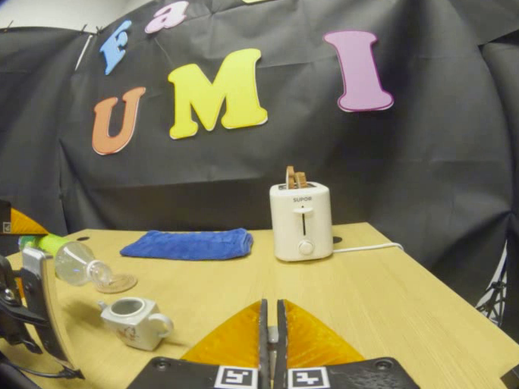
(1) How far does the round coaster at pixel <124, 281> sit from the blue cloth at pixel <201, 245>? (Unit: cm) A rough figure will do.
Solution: Just about 24 cm.
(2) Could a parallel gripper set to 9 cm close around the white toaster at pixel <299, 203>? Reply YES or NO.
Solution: NO
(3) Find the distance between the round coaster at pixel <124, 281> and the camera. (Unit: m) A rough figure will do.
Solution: About 0.39 m from the camera.
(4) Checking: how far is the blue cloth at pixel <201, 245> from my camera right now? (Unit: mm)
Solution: 595 mm.
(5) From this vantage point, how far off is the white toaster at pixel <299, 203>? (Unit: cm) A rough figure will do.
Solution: About 48 cm.
